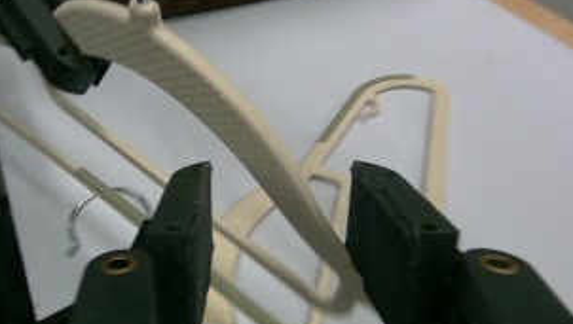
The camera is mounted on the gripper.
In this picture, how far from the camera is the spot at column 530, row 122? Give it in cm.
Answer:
Approx. 34.2 centimetres
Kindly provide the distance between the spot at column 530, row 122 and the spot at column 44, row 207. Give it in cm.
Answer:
Approx. 35.5 centimetres
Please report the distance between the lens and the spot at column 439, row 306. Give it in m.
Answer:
Approx. 0.079 metres
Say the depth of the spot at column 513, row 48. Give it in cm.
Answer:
Approx. 41.3 centimetres
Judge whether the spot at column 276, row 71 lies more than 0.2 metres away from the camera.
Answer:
Yep
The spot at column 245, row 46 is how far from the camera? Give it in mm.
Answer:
Approx. 359 millimetres
